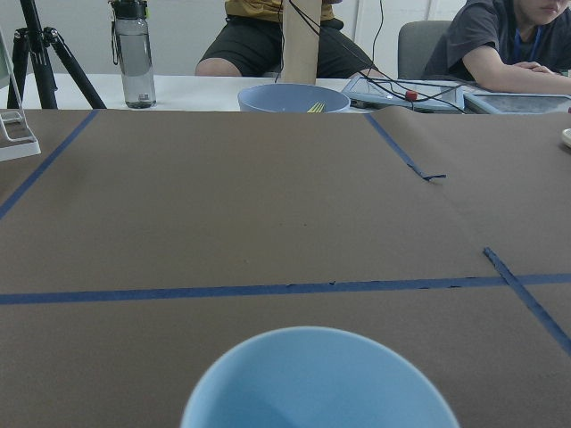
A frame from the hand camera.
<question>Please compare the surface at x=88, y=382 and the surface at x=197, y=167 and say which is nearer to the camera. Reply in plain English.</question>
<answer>Of the surface at x=88, y=382 and the surface at x=197, y=167, the camera is closer to the surface at x=88, y=382.</answer>
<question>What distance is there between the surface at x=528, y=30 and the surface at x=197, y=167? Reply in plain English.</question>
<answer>From the surface at x=528, y=30 to the surface at x=197, y=167 it is 135.3 cm.</answer>
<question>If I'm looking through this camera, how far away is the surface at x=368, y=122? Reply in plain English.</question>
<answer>The surface at x=368, y=122 sits 61.0 cm from the camera.</answer>
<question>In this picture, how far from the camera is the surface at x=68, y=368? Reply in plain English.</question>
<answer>From where the picture was taken, the surface at x=68, y=368 is about 22.7 cm away.</answer>
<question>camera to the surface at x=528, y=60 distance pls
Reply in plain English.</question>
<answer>The distance between the lens and the surface at x=528, y=60 is 137.6 cm.</answer>
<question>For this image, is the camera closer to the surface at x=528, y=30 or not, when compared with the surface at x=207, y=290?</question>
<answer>No.</answer>
